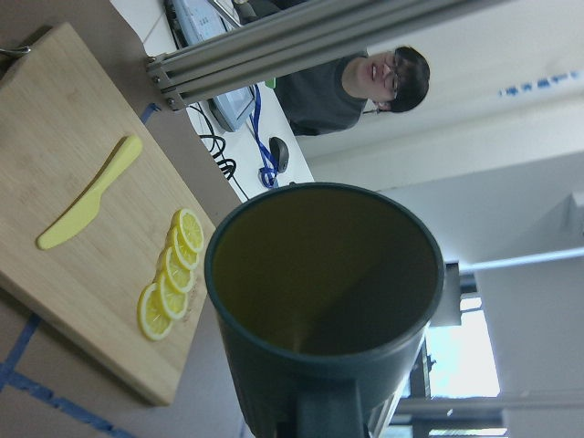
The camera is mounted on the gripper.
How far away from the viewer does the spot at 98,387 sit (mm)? 386 mm
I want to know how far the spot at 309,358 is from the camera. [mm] 114 mm
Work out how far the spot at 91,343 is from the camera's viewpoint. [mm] 368 mm
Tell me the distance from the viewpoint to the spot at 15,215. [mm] 321 mm
